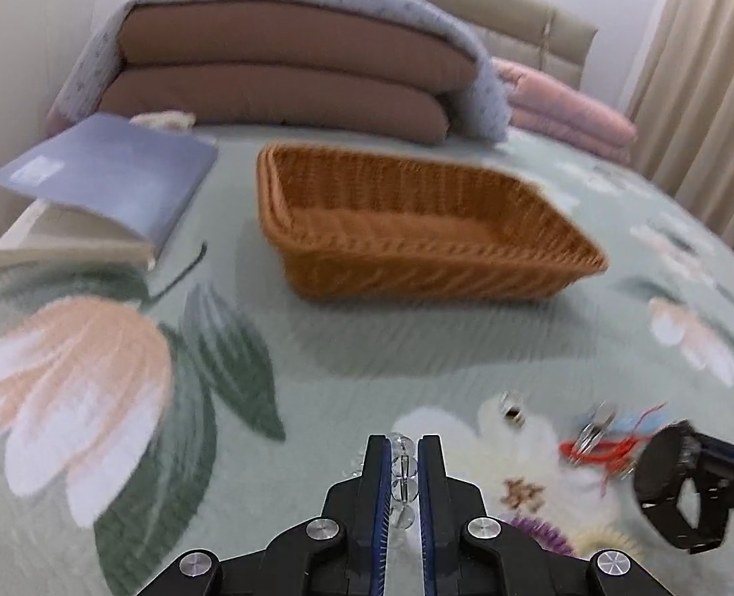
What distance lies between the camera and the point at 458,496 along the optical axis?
0.091 m

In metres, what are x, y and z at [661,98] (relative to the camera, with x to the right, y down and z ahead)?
(1.572, -1.168, 1.669)

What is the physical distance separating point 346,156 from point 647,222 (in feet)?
2.426

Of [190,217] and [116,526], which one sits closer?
[116,526]

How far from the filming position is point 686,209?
1571mm

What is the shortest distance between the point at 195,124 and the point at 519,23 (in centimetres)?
168.1

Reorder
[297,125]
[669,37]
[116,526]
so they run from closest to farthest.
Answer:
1. [116,526]
2. [297,125]
3. [669,37]

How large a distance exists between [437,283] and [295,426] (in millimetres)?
148

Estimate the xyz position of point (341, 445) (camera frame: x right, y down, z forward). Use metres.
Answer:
(-0.014, 0.076, 0.206)

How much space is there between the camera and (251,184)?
1.440ft

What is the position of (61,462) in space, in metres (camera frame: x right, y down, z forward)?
(-0.160, 0.077, 0.157)

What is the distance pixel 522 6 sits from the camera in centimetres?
147.7

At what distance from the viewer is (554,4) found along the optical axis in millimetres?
1541

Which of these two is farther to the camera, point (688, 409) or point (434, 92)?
point (434, 92)

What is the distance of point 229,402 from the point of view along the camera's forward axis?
21.3 centimetres

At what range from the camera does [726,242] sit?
4.420 feet

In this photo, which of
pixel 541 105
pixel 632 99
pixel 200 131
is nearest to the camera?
pixel 200 131

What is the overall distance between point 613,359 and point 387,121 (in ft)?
1.801

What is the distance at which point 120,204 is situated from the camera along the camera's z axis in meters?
0.293

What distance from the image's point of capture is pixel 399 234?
1.240 feet

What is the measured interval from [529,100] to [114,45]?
1241 mm

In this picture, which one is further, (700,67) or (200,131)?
(700,67)
